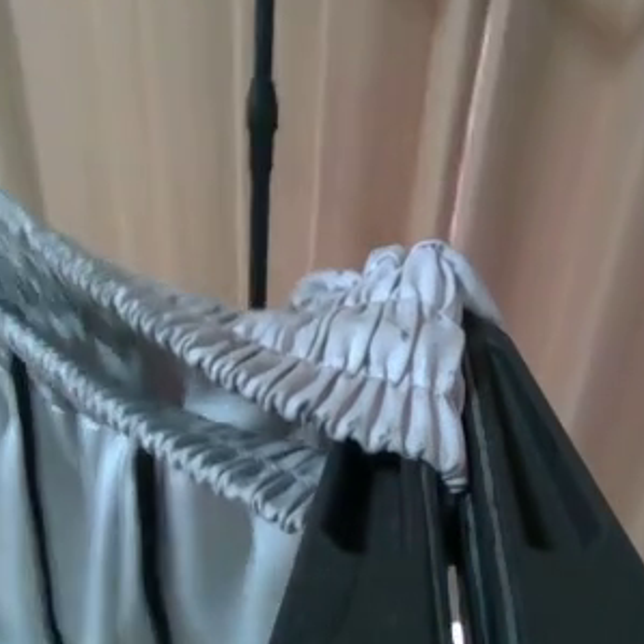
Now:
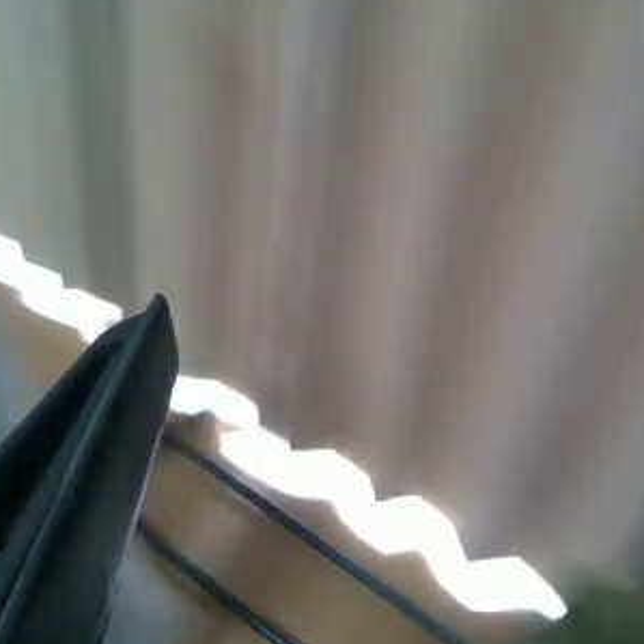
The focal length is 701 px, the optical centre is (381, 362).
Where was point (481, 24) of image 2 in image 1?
[624, 204]
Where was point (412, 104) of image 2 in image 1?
[549, 277]
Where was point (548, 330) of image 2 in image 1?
out of view
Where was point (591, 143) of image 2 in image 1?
out of view
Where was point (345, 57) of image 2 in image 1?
[481, 230]
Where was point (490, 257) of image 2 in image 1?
[631, 433]
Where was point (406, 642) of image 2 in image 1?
out of view
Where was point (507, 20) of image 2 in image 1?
out of view
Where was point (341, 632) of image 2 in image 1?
out of view
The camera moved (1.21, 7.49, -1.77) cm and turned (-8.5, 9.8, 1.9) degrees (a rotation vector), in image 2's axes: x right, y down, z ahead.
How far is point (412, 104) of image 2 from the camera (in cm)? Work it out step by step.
In image 1: (549, 277)
Lens distortion: small
Corrected for the turn = (549, 277) rotated by (8.5, -9.8, -1.9) degrees = (424, 169)
Disparity in y = 169 − 104 = 65 px
Pixels from centre = 169 − 362 = -193 px
Depth = (focal length × move down − pixels from centre × move ahead) ÷ disparity = (701 × 7.49 − (-193) × (-1.77)) ÷ 65 = (5250.49 − 341.61) ÷ 65 = 4908.88 ÷ 65 = 75.5 cm
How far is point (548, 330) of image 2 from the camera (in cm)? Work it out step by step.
In image 1: out of view, so can't triangulate
Depth ≈ 82.6 cm
